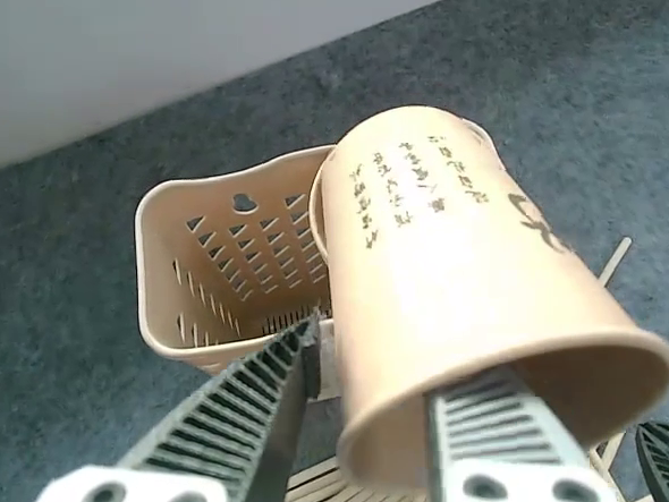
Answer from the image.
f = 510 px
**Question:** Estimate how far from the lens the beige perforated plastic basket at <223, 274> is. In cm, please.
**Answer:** I'd say 28.6 cm.

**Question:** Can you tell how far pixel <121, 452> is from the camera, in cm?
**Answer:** Close to 32.4 cm.

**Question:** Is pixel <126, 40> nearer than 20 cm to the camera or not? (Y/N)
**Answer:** N.

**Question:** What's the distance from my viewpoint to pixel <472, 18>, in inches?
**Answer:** Depth: 17.5 in.

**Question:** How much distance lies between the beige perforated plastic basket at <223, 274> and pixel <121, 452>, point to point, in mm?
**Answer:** Best guess: 140 mm.

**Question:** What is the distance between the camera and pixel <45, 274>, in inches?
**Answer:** It's 15.0 in away.

